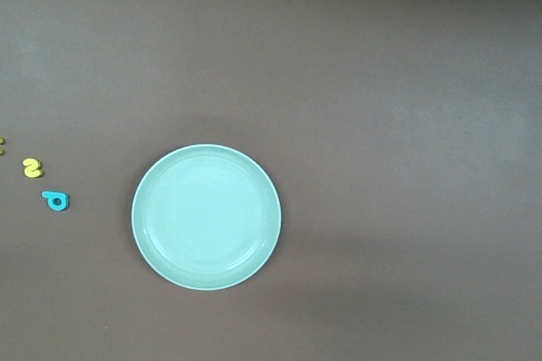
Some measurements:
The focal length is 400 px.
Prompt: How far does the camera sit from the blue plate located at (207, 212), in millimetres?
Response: From the lens, the blue plate located at (207, 212) is about 547 mm away.

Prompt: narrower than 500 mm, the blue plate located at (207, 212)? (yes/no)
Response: Yes

